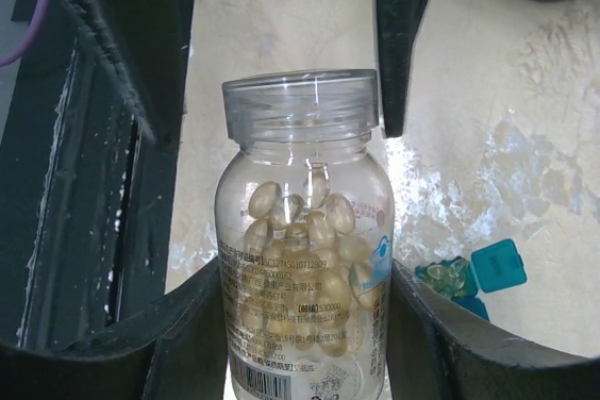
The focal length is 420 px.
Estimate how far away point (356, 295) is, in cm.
10.6
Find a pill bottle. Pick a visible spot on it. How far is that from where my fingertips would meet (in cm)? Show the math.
Where the fingertips would meet: pixel (308, 266), depth ≈ 14.9 cm
Pill bottle: pixel (305, 199), depth ≈ 9.9 cm
Ahead = object depth - fingertip depth = 9.9 - 14.9 = -5.0 cm
Right of the fingertips ≈ 0.0 cm
Down from the fingertips ≈ -2.2 cm
Total distance = √(ahead² + right² + down²) = √((-5.0)² + 0.0² + (-2.2)²) = 5.5 cm
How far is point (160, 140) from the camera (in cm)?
13.4
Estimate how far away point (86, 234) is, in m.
0.325
